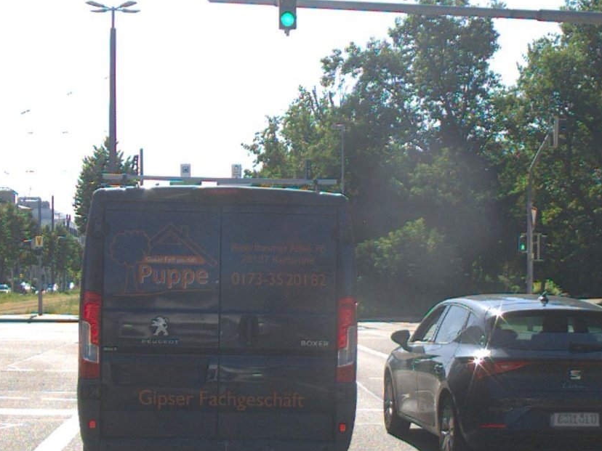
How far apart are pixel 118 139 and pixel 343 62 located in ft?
70.5

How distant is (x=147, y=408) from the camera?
8028 mm

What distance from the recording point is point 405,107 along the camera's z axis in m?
74.1

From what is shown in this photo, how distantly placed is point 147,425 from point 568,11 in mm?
11644

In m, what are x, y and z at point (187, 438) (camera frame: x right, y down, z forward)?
(-0.79, 1.42, 8.14)

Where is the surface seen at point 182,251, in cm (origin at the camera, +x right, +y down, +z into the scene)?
(-83, 17, 816)

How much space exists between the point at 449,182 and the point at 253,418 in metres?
50.3

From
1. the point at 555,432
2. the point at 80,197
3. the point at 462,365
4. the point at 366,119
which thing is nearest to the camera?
the point at 555,432

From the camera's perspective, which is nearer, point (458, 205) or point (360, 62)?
point (458, 205)

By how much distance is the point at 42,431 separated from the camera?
1191 cm

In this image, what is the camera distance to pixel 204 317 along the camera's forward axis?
813 centimetres

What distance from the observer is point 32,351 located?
81.6 feet

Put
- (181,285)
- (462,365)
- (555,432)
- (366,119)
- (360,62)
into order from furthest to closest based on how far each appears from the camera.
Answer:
(360,62) → (366,119) → (462,365) → (555,432) → (181,285)

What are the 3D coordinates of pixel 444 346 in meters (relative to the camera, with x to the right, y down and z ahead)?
(1.29, 1.03, 10.57)

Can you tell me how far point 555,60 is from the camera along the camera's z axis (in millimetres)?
71220

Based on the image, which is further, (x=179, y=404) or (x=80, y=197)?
(x=80, y=197)

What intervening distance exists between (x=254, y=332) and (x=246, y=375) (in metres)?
0.30

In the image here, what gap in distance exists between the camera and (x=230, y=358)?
823cm

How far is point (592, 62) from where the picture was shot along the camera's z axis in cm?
7192

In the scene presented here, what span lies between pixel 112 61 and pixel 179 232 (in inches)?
1631

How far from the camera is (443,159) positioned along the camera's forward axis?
57.5 m

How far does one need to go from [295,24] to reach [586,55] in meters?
56.0

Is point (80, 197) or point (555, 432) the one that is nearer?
point (555, 432)
